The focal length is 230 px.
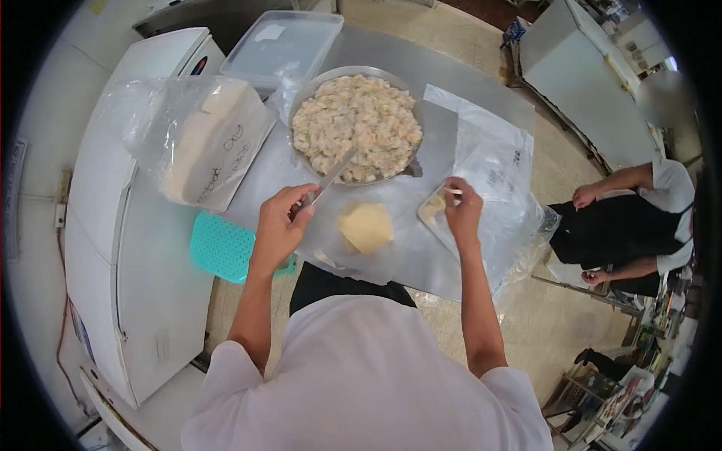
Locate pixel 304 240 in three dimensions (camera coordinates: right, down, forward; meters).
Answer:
(-0.130, 0.036, 0.524)

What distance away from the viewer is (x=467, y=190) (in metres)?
0.40

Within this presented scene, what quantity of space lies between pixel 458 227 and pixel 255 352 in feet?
1.41

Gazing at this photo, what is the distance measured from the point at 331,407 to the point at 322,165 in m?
0.42

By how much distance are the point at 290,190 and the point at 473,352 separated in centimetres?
43.6

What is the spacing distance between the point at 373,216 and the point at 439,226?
0.16 metres

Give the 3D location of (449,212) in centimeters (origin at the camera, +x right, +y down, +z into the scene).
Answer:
(17.0, -2.5, 41.7)

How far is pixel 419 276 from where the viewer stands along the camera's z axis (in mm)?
578

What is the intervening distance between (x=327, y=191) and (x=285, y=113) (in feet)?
0.72

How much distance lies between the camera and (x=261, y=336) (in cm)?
32.9

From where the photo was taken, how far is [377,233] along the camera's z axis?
486mm

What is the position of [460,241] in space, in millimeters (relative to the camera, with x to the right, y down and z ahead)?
(184, 31, 399)

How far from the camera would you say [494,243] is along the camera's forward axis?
0.55m

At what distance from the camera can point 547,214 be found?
51.1 centimetres

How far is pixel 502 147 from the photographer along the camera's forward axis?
55.9 centimetres

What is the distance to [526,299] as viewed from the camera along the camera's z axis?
1.50m

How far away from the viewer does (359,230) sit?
0.47 metres
